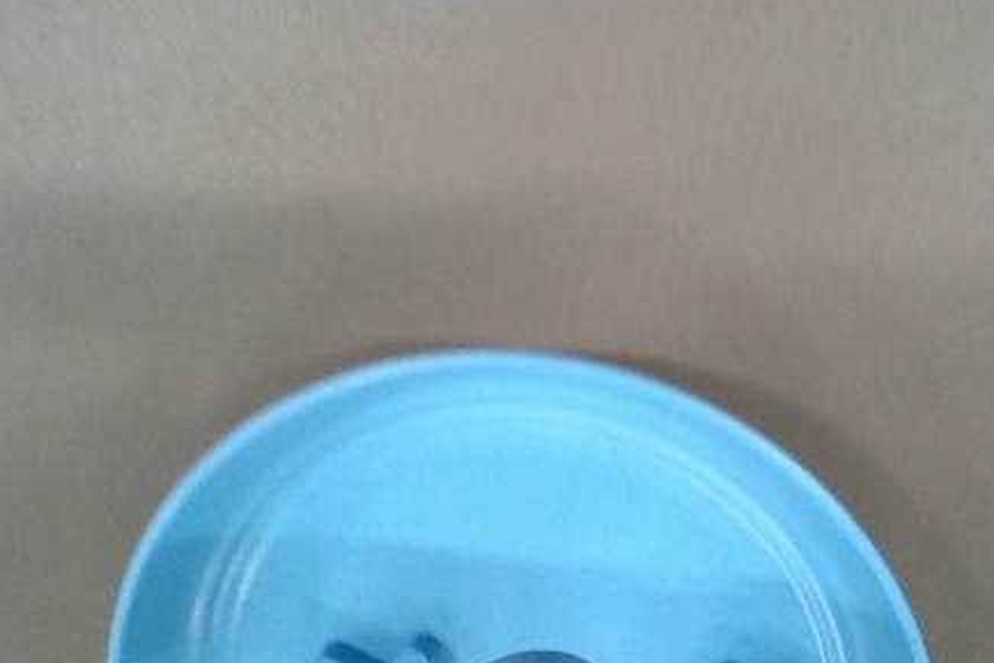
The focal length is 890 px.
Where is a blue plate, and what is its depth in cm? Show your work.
Location: (492, 505)
Edge pixels: (124, 585), (902, 598)
Size in pixels = √((902 - 124)² + (598 - 585)²) = 778 px
Physical size ≈ 17.4 cm
Depth = focal length · physical size / size in pixels = 890 · 17.4 / 778 = 19.9 cm
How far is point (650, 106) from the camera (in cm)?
19.3
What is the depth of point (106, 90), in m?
0.203
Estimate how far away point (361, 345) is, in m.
0.213
